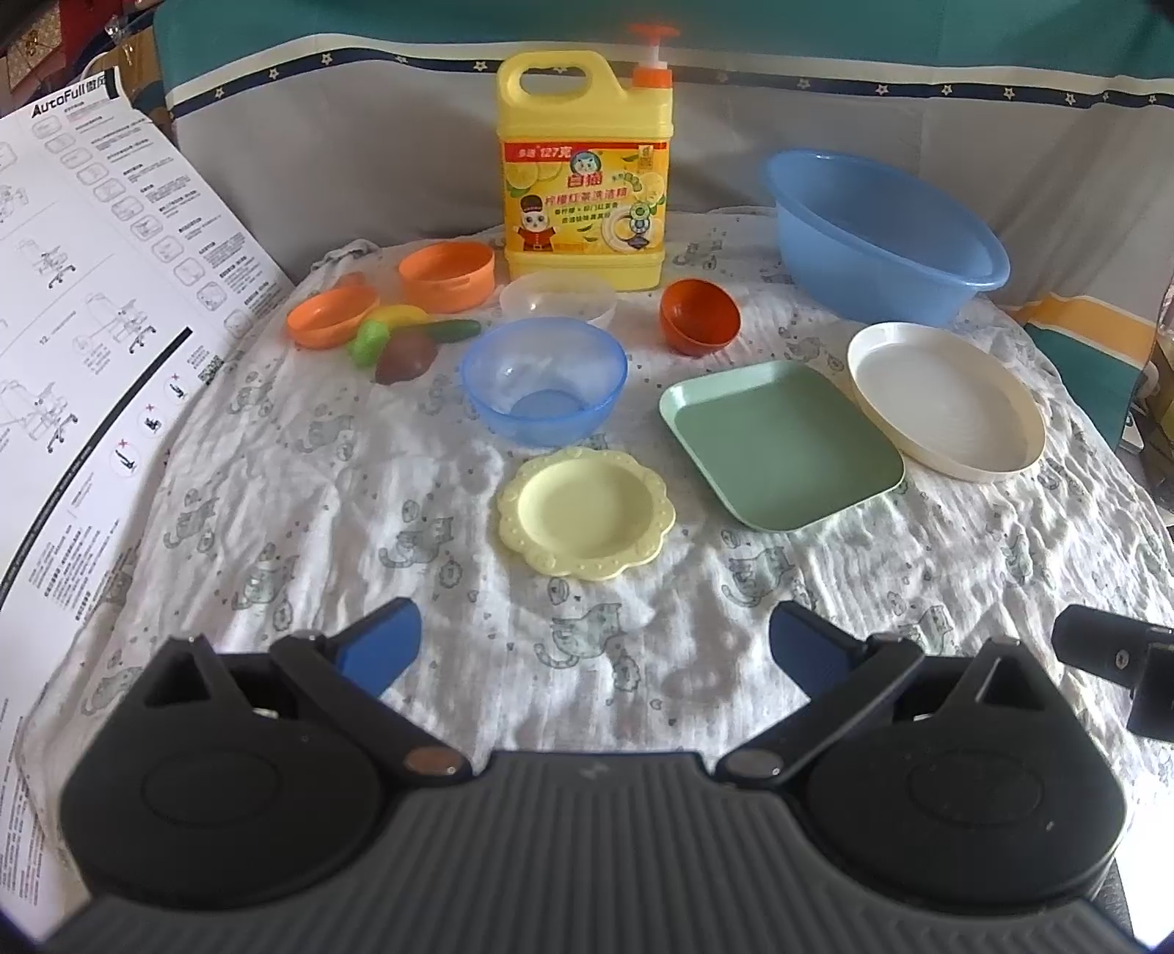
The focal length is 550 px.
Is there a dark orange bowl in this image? yes
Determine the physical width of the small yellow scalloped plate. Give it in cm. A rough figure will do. 10 centimetres
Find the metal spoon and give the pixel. not visible
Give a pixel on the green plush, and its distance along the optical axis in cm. no green plush in this image
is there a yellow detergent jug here yes
